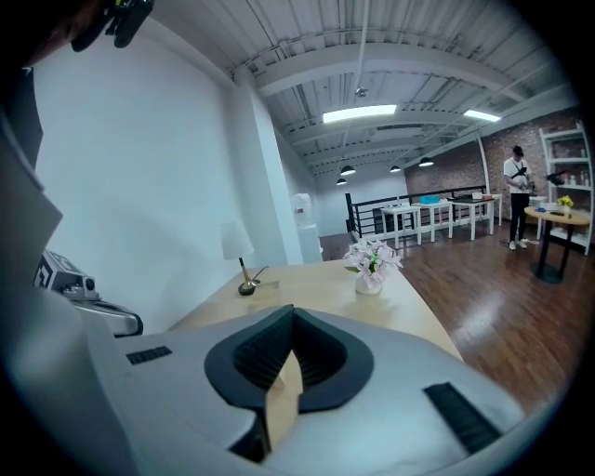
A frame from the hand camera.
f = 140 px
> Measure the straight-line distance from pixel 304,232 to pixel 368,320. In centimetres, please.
149.5 centimetres
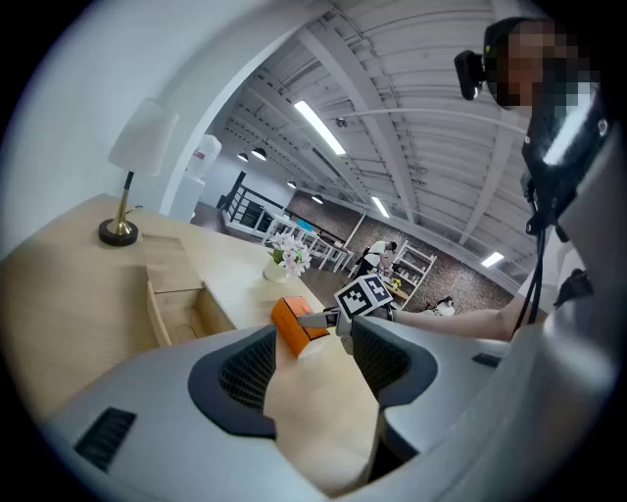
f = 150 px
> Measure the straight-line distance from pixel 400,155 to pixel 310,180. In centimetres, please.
288.9 centimetres
